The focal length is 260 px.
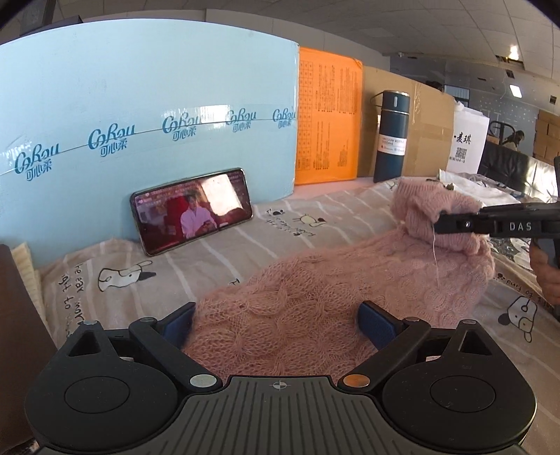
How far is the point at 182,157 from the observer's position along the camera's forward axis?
0.286 meters

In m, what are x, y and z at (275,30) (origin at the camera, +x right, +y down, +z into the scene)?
(-0.090, -3.549, 3.357)

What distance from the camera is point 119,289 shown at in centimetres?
19.7

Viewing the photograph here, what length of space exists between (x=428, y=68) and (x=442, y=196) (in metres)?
6.741

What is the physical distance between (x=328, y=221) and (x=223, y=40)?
0.930ft

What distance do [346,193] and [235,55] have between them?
0.991ft

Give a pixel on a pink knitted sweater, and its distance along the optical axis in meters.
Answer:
[315,298], 0.175 meters

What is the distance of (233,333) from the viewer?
0.148 m

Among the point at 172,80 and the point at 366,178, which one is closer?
the point at 172,80

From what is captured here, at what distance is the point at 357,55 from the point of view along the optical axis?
14.382 feet

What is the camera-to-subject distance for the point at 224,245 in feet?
0.939

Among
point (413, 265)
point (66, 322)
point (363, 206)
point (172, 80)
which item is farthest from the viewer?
point (363, 206)

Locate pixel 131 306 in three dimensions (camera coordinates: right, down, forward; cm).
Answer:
(-12.2, 5.3, 18.3)

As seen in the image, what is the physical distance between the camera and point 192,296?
0.672 feet

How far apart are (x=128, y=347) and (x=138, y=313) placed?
0.118 metres

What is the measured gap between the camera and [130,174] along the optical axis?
0.807ft

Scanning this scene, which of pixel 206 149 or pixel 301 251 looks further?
pixel 206 149

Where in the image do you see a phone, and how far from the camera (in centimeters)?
[191,216], 30.2 centimeters

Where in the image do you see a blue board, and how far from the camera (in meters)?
[147,116], 0.235 meters

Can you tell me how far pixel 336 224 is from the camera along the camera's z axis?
322mm
